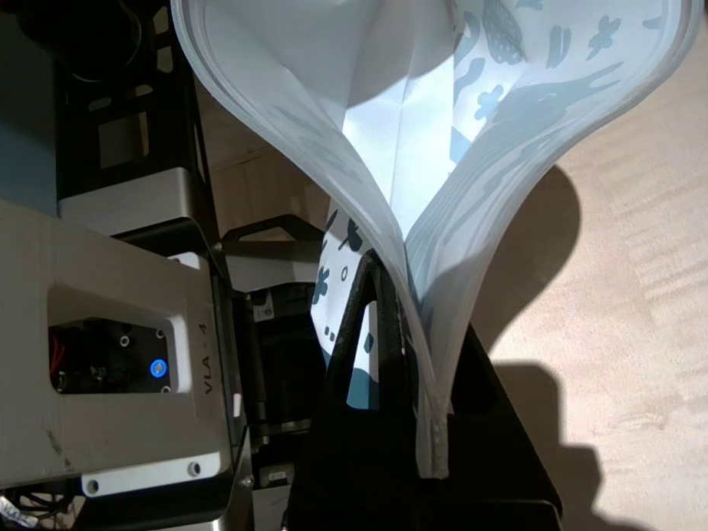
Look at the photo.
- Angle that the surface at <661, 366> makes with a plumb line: 90°
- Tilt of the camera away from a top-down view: 20°
